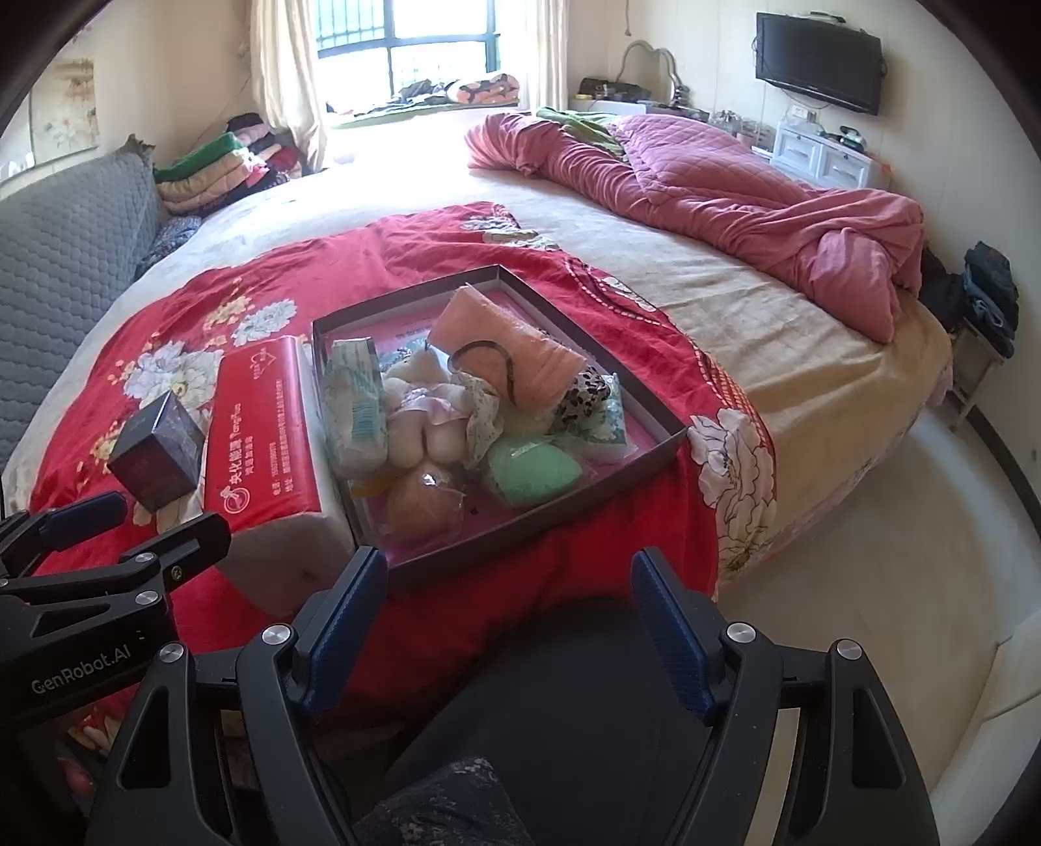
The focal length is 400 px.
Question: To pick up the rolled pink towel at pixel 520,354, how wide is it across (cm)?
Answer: around 4.3 cm

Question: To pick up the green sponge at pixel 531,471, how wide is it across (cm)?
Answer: around 4.7 cm

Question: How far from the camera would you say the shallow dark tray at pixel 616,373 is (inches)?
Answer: around 12.2 in

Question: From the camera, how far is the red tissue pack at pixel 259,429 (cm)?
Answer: around 20.3 cm

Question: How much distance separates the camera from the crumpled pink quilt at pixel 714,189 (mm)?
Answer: around 583 mm

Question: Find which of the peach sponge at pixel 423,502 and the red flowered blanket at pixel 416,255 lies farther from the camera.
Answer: the red flowered blanket

